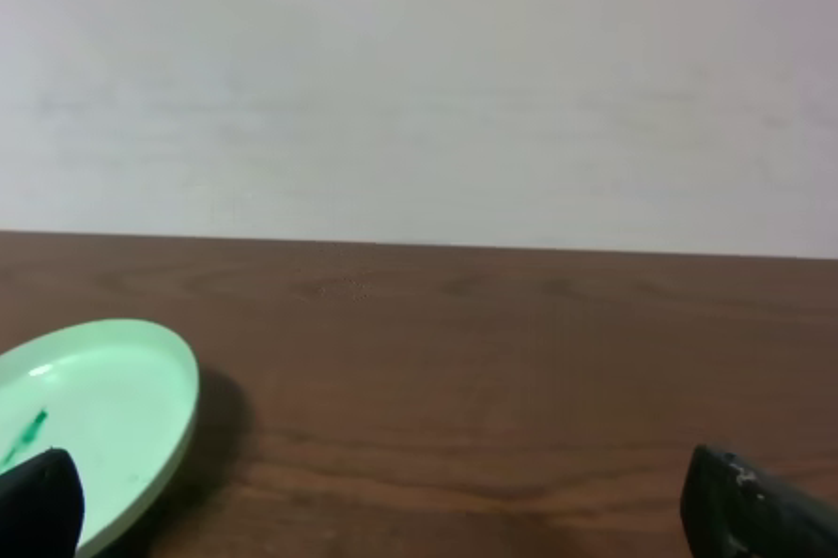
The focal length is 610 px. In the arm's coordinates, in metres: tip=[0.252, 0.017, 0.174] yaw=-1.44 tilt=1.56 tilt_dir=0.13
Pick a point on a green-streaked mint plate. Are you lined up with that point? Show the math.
Green-streaked mint plate: at (85, 403)
Spot straight below the gripper: below the image
Offset right in the image ≈ -0.179 m
Offset up in the image ≈ 0.225 m
Image right, in the arm's axes = (cos(yaw), sin(yaw)) = (cos(-1.44), sin(-1.44)) = (0.130, -0.991)
Image up, in the arm's axes = (-sin(yaw), cos(yaw)) = (0.991, 0.130)
Move = offset right · image right + offset up · image up = -0.179 · (0.130, -0.991) + 0.225 · (0.991, 0.130) = (0.200, 0.207) m
Goal = tip + move = (0.252, 0.017) + (0.200, 0.207) = (0.452, 0.224) m
Length of the move = √(0.200² + 0.207²) = 0.288 m
Lined up (within 0.02 m)? 0.288 ≥ 0.02, so no
